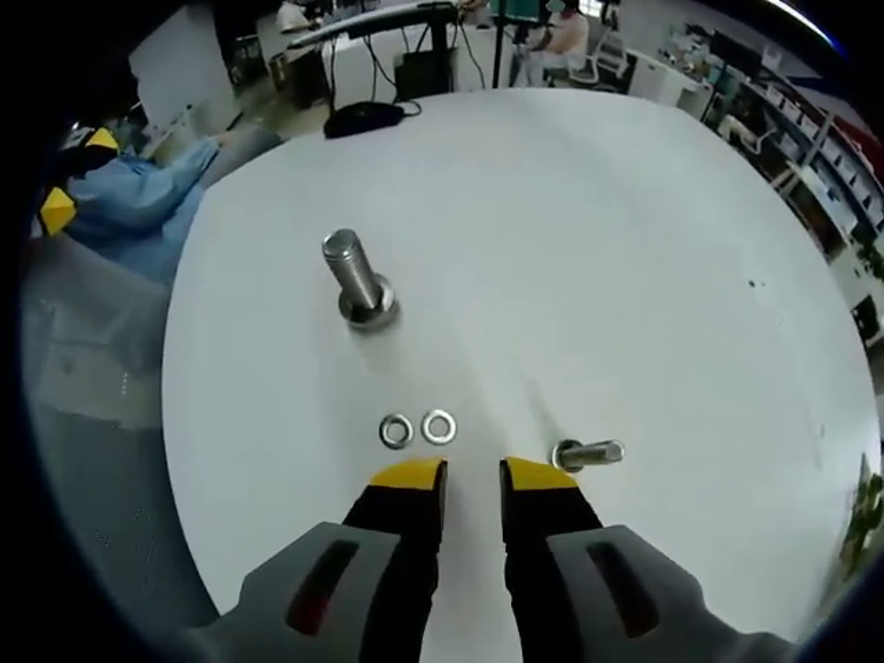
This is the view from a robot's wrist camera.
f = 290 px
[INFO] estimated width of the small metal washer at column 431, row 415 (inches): 0.7
